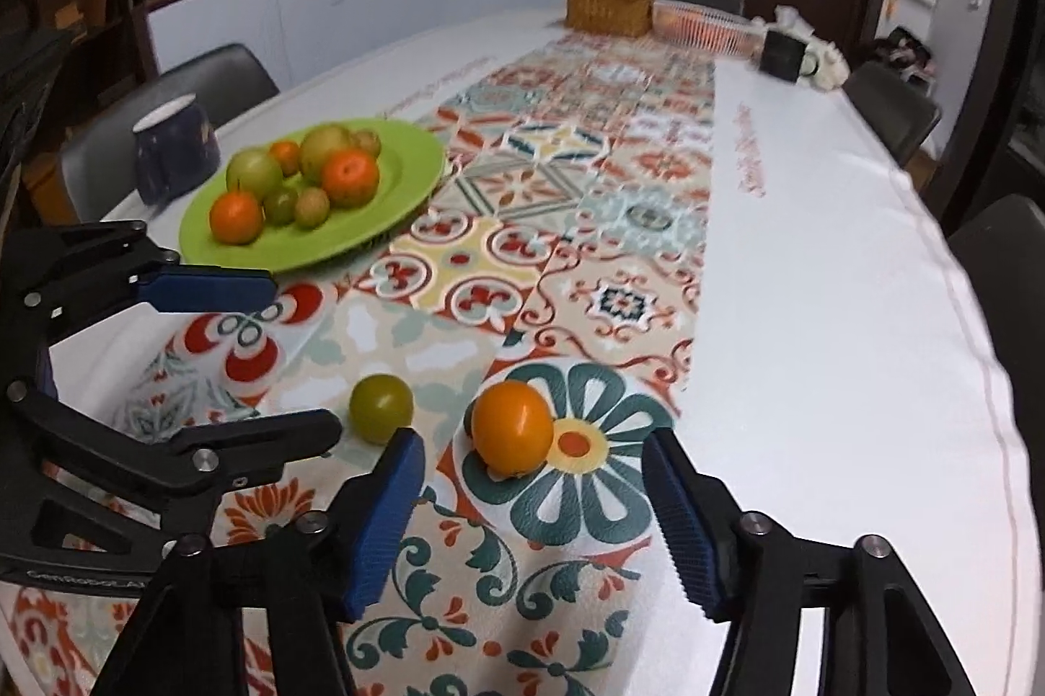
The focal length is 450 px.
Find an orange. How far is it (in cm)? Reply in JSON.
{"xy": [512, 426], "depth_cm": 16.0}
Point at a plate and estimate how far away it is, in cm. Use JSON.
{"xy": [412, 156], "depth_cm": 32.4}
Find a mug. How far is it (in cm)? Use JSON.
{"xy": [175, 146], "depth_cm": 29.6}
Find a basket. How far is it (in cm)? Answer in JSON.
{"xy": [604, 10], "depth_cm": 73.6}
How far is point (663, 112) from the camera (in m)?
0.456
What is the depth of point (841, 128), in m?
0.524
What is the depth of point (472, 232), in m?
0.282
